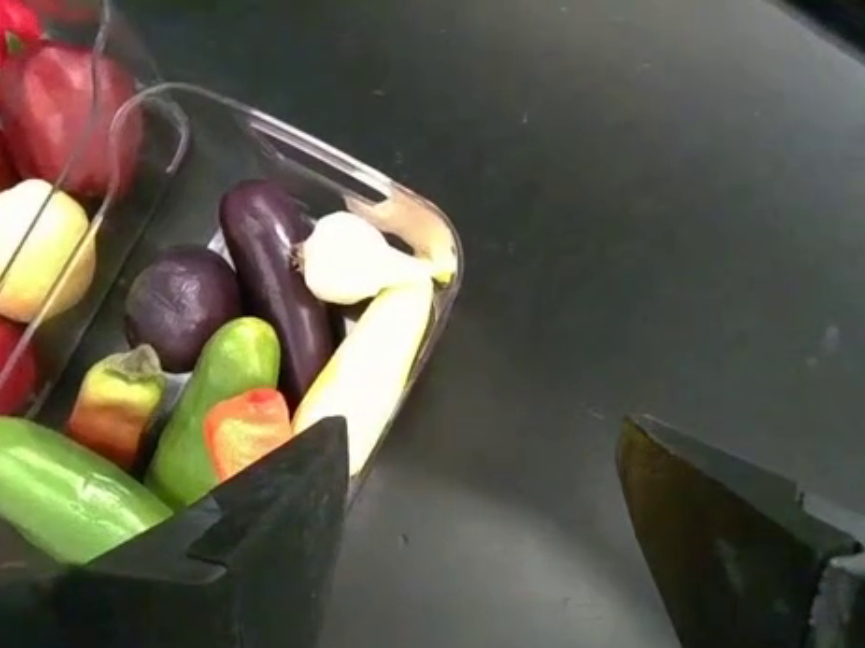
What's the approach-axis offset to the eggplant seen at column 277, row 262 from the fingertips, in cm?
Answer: 21.2 centimeters.
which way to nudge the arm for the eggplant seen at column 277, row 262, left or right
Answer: Left.
